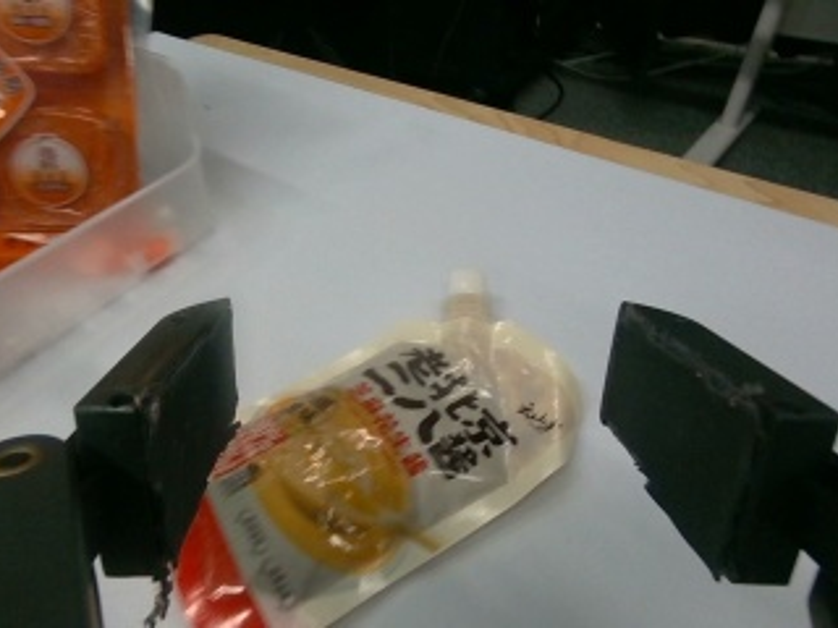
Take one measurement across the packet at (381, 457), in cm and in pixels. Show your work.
Real size ~ 16.1 cm
Edge pixels: (178, 593), (546, 348)
Size in pixels = sqrt((546 - 178)**2 + (593 - 348)**2) = 442 px
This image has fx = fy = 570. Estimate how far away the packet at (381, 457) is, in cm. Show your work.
Depth = focal length * real size / size in pixels = 570 * 16.1 / 442 = 20.8 cm
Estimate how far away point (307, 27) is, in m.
1.511
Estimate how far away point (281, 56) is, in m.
0.548
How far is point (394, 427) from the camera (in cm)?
21.1
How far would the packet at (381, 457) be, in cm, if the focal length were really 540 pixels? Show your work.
Depth = focal length * real size / size in pixels = 540 * 16.1 / 442 = 19.7 cm
